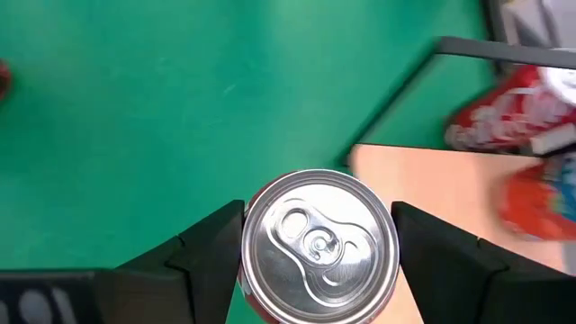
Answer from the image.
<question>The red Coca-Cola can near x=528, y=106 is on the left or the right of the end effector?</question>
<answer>Right.</answer>
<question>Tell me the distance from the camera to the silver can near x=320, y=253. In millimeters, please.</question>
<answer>About 95 millimeters.</answer>
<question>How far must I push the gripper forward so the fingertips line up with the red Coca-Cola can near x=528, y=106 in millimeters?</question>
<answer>About 147 millimeters.</answer>
